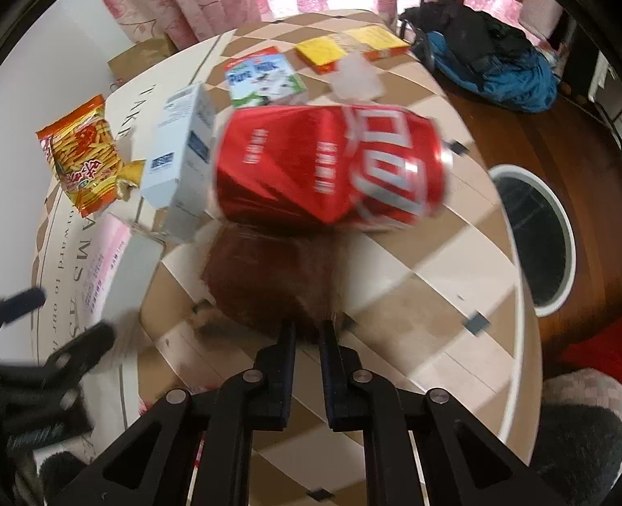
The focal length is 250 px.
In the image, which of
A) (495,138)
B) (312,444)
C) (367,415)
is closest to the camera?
(367,415)

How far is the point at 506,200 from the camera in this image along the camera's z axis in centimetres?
38.1

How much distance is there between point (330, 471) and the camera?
0.113 meters

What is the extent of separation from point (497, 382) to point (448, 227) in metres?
0.111

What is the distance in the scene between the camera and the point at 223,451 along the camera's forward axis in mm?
44

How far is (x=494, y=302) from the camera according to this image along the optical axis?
12.9cm

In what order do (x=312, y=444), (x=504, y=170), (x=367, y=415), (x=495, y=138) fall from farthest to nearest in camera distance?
(x=495, y=138)
(x=504, y=170)
(x=312, y=444)
(x=367, y=415)

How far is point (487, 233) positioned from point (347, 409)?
148 mm

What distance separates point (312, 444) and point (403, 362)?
0.247 feet

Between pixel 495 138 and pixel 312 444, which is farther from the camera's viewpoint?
pixel 495 138

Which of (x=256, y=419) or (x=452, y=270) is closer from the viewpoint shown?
(x=256, y=419)

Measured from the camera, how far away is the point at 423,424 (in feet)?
0.199

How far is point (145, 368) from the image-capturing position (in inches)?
5.77

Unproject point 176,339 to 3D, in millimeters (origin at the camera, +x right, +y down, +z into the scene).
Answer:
(-94, 60, 150)

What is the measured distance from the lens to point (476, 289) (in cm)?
13.3

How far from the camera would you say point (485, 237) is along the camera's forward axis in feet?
0.462

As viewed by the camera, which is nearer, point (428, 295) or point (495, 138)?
point (428, 295)

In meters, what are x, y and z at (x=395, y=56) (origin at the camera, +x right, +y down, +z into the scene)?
(0.090, -0.210, 0.195)

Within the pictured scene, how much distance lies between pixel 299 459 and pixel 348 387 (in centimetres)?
9.7

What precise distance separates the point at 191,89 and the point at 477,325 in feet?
0.905

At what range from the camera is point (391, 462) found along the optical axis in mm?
41

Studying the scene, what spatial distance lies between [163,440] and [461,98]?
1.063m

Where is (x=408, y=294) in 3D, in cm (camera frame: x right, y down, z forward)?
(5.8, 2.4, 13.8)
